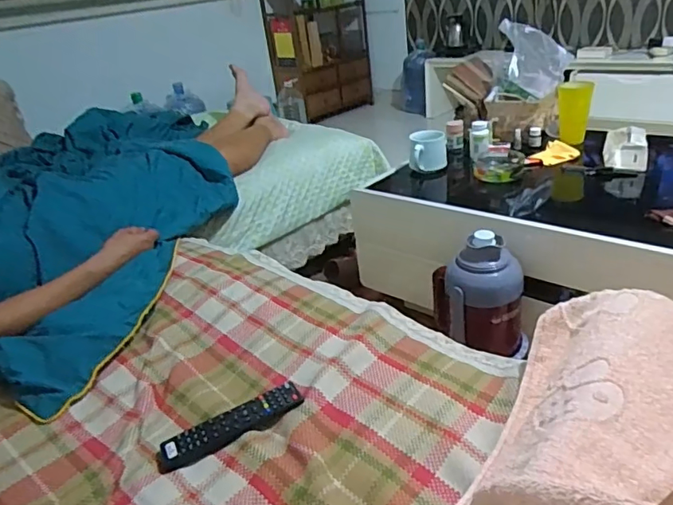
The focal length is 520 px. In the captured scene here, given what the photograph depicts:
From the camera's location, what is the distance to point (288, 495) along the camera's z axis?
1.782ft

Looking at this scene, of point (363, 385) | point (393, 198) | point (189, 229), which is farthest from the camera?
point (393, 198)

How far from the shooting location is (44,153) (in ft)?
4.994

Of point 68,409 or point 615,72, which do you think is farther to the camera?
point 615,72

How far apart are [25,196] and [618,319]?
1.072 m

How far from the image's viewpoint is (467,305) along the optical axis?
1019mm

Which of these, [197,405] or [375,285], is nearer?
[197,405]

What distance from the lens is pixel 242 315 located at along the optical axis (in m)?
0.841

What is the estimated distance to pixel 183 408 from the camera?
688 mm

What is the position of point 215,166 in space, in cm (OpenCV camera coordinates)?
(-31.2, -22.1, 135.5)

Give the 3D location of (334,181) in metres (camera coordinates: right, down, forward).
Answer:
(-0.004, -0.223, 1.626)

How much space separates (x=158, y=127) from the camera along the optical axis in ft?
5.647

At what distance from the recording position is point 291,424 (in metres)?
0.626

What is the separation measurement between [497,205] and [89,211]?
118.8 cm

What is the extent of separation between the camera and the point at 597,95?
252.1 centimetres

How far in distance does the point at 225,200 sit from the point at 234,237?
4.22 inches

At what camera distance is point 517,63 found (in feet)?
4.809

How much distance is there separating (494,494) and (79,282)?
2.651 feet

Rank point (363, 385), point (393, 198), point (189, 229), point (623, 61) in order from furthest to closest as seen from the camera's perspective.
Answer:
point (623, 61) → point (393, 198) → point (189, 229) → point (363, 385)

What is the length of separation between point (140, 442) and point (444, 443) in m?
0.369

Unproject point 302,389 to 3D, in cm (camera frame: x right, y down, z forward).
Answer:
(-4.3, 17.6, 66.7)

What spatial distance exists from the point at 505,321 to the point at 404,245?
1.501ft
